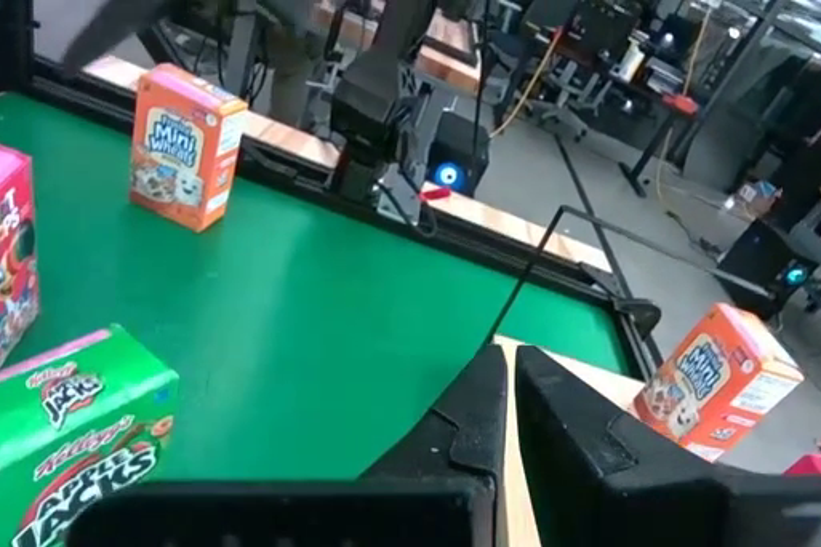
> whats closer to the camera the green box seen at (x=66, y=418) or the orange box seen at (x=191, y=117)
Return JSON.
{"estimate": "green box"}
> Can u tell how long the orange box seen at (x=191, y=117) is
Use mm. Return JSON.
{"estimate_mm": 129}
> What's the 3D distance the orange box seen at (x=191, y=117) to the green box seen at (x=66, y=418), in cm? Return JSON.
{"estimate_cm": 31.7}
